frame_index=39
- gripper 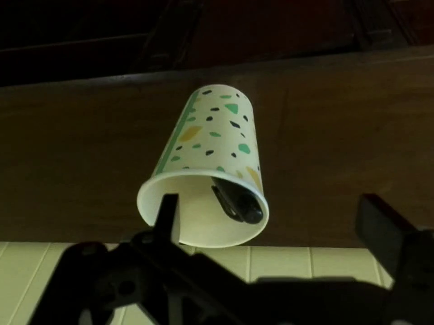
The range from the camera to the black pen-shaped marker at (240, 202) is 20.4 cm.
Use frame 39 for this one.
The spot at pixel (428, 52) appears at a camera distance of 24.2 cm.
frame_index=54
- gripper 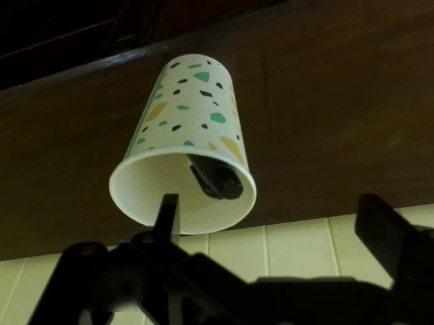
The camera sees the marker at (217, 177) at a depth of 18.7 cm.
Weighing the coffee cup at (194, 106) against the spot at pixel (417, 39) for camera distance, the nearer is the coffee cup at (194, 106).
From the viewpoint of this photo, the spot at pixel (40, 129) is 32.3 cm away.
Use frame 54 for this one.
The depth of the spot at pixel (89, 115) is 30.6 cm.
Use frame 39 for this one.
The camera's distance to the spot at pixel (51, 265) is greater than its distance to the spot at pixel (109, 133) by 18.5 cm.
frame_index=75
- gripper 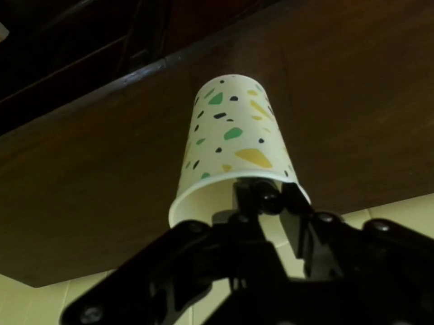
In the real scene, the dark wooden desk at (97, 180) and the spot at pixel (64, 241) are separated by 16.8 cm, point to point.
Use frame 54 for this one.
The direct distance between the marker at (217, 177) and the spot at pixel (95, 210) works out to 30.4 cm.
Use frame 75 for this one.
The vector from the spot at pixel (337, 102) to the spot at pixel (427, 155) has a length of 12.9 cm.
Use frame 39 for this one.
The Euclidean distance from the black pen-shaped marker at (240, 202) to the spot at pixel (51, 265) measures 44.8 cm.
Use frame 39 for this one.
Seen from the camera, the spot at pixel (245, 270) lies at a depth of 47.1 cm.
